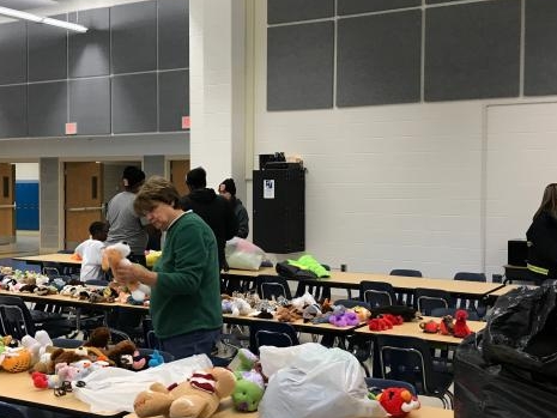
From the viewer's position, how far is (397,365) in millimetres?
4474

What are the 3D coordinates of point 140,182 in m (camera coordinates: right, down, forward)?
(-1.27, -0.24, 6.91)

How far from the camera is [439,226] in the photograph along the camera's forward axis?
919 cm

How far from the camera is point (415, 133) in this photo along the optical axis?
9290mm

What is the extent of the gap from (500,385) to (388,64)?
297 inches

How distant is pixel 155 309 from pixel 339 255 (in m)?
6.17

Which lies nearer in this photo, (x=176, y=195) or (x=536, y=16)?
(x=176, y=195)

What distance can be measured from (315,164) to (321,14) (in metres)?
1.95

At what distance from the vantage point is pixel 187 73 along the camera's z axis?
503 inches

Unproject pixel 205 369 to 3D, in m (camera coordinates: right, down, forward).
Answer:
(-0.32, 0.69, 3.24)

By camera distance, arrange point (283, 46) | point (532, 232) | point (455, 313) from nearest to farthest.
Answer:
point (455, 313) → point (532, 232) → point (283, 46)

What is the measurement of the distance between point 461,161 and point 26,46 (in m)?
9.52

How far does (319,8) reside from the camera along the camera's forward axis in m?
9.89

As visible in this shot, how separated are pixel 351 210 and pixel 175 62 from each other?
190 inches

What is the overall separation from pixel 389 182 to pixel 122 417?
698 cm

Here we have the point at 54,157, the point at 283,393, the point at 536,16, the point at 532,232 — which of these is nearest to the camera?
the point at 283,393

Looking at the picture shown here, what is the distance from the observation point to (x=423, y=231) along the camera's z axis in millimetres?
9294

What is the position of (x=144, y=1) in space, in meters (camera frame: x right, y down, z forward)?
(-2.37, -3.65, 13.22)

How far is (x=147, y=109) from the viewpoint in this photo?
43.3ft

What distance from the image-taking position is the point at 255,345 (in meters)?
5.21

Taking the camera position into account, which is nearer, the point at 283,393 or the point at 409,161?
the point at 283,393

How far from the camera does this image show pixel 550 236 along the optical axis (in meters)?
6.78

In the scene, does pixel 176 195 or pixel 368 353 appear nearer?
pixel 176 195
